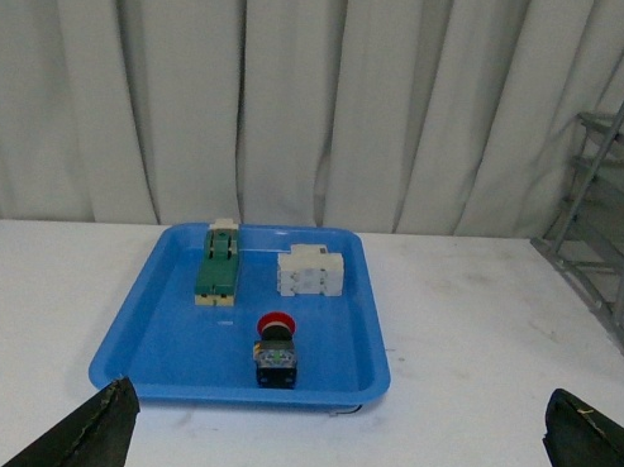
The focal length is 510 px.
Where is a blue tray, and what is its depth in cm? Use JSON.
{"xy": [184, 352], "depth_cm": 50.5}
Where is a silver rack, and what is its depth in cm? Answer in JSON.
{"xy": [604, 204], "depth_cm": 61.5}
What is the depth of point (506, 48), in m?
0.602
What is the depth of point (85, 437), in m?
0.080
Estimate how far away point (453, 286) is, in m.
0.628
